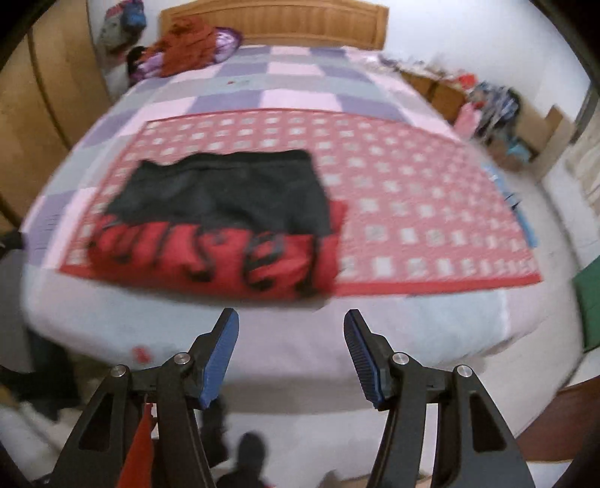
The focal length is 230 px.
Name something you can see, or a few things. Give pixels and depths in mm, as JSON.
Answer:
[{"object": "bed", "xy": [262, 338], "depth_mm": 343}]

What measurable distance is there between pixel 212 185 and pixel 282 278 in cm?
21.9

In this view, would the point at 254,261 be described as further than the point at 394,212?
No

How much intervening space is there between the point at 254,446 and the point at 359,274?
0.352 metres

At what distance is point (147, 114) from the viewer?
2.426 ft

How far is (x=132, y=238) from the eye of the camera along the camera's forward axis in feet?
1.079

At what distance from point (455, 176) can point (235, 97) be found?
900 mm

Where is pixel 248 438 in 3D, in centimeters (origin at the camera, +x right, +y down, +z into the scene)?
(-7.1, 29.2, 26.3)

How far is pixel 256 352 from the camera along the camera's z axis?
333mm

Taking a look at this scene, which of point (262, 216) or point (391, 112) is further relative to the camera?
point (391, 112)

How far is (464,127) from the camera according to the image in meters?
1.605

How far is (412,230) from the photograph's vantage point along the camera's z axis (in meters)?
0.462

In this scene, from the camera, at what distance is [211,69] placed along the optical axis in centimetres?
103.6

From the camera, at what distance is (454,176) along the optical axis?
1.938 feet

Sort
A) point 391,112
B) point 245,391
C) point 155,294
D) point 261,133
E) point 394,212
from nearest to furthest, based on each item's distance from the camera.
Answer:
point 245,391 < point 155,294 < point 394,212 < point 261,133 < point 391,112

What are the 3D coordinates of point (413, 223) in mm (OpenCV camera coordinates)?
(277, -65, 472)

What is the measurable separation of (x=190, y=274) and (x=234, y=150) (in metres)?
0.409

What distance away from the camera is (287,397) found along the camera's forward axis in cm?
30.2
